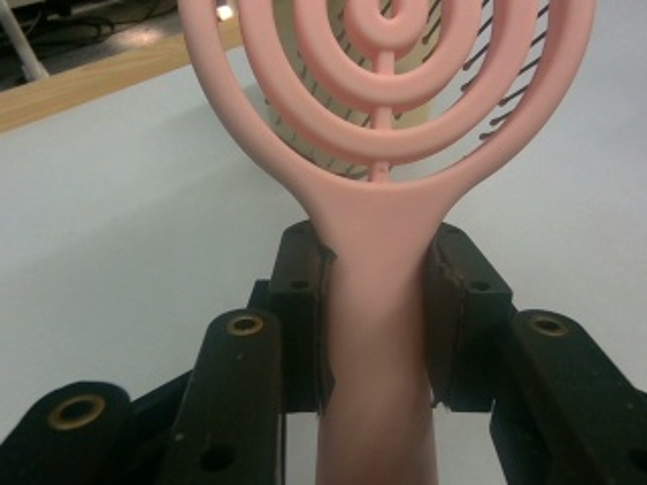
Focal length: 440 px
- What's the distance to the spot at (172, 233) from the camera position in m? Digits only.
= 0.238
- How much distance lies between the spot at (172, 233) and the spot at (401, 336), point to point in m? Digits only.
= 0.188
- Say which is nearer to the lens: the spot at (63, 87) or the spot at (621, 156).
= spot at (621, 156)
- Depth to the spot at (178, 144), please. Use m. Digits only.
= 0.287
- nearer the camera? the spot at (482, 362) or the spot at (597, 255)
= spot at (482, 362)
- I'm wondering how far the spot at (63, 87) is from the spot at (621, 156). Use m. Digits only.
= 0.425
